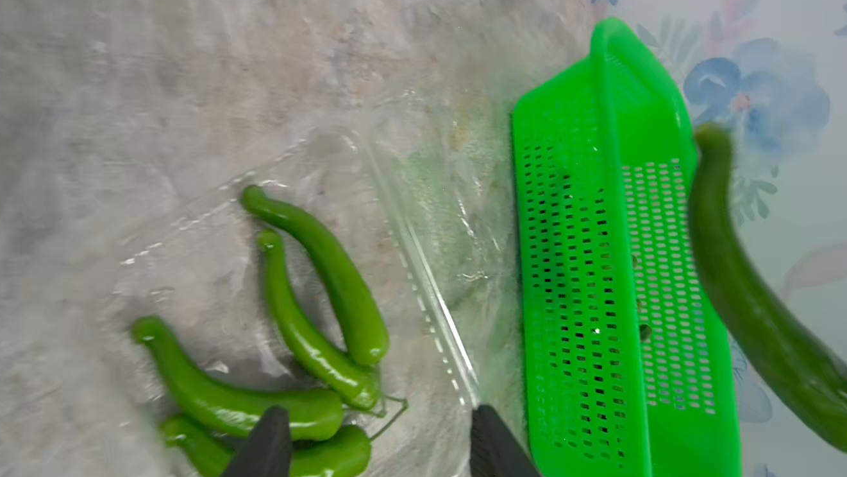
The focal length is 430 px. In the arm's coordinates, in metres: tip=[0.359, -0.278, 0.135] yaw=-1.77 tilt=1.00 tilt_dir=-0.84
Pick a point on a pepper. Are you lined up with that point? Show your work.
Pepper: pixel (226, 406)
Going straight down, the gripper lands at: (202, 372)
Offset right in the image ≈ 0.010 m
Offset up in the image ≈ -0.012 m
Image right, in the arm's axes = (cos(yaw), sin(yaw)) = (cos(-1.77), sin(-1.77)) = (-0.198, -0.980)
Image up, in the arm's axes = (-sin(yaw), cos(yaw)) = (0.980, -0.198)
Move = offset right × image right + offset up × image up = 0.010 × (-0.198, -0.980) + (-0.012) × (0.980, -0.198) = (-0.014, -0.007) m
New position = tip + move = (0.359, -0.278) + (-0.014, -0.007) = (0.345, -0.285) m
Length of the move = √((-0.014)² + (-0.007)²) = 0.016 m
Lined up (within 0.02 m)? 0.016 < 0.02, so yes
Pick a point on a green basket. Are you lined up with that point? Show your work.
Green basket: pixel (632, 406)
Going straight down, the gripper lands at: (202, 372)
Offset right in the image ≈ 0.238 m
Offset up in the image ≈ -0.033 m
Image right, in the arm's axes = (cos(yaw), sin(yaw)) = (cos(-1.77), sin(-1.77)) = (-0.198, -0.980)
Image up, in the arm's axes = (-sin(yaw), cos(yaw)) = (0.980, -0.198)
Move = offset right × image right + offset up × image up = 0.238 × (-0.198, -0.980) + (-0.033) × (0.980, -0.198) = (-0.079, -0.227) m
New position = tip + move = (0.359, -0.278) + (-0.079, -0.227) = (0.280, -0.505) m
Length of the move = √((-0.079)² + (-0.227)²) = 0.240 m
Lined up (within 0.02 m)? 0.240 ≥ 0.02, so no
